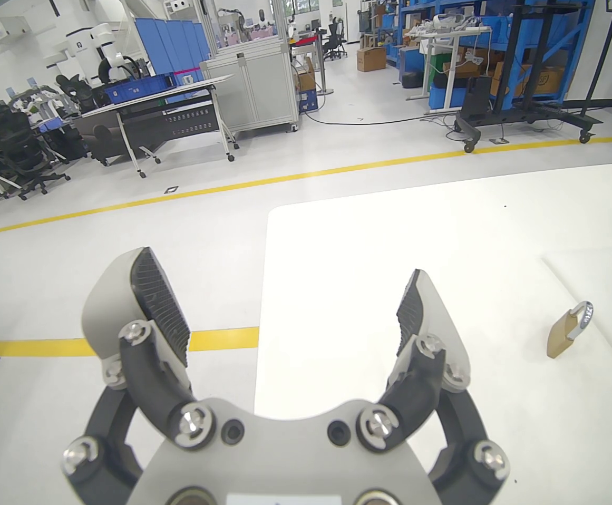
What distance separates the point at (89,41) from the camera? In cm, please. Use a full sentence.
The point at (89,41) sits 271.2 centimeters from the camera.
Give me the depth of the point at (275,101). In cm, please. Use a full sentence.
The range from the camera to the point at (275,101) is 291.5 centimeters.
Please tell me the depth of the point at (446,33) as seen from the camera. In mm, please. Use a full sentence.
The distance between the lens and the point at (446,33) is 2415 millimeters.
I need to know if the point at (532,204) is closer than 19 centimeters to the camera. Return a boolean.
false
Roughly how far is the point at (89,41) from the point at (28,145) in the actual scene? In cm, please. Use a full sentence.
As the crow flies, the point at (89,41) to the point at (28,145) is 159.7 centimeters.
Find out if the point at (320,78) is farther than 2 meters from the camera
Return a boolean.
true
